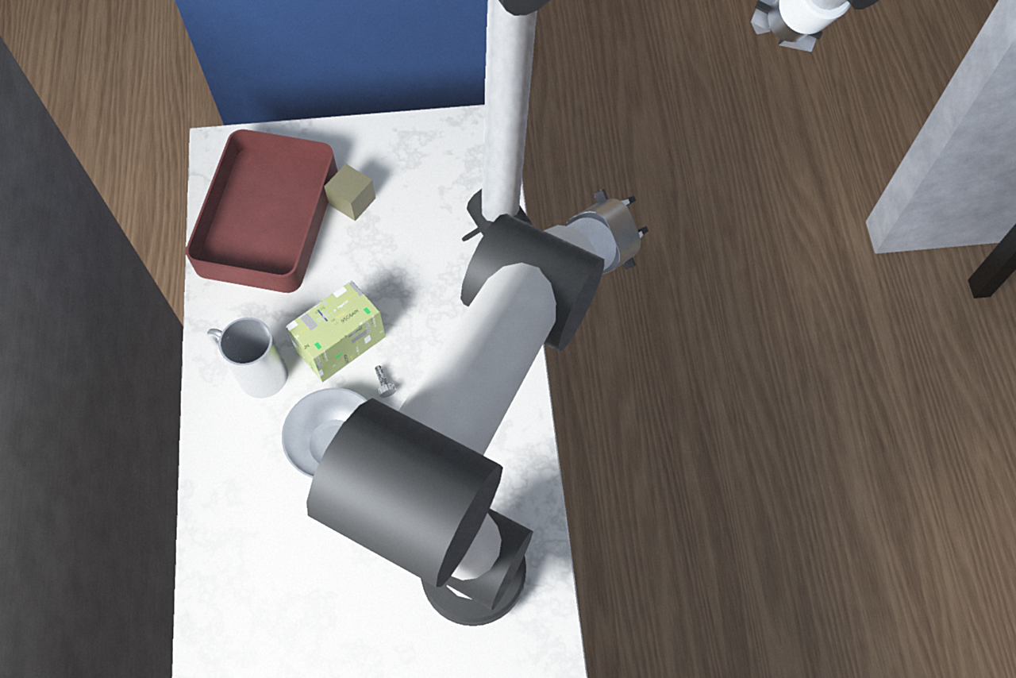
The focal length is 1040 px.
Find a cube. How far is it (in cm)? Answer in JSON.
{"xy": [350, 192], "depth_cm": 153.2}
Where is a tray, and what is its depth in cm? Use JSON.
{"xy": [262, 211], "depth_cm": 157.2}
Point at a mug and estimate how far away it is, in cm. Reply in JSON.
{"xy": [248, 348], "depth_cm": 144.4}
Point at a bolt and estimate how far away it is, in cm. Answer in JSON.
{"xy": [385, 387], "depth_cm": 142.9}
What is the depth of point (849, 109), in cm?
270.9
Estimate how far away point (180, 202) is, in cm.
257.4
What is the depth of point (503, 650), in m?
1.303
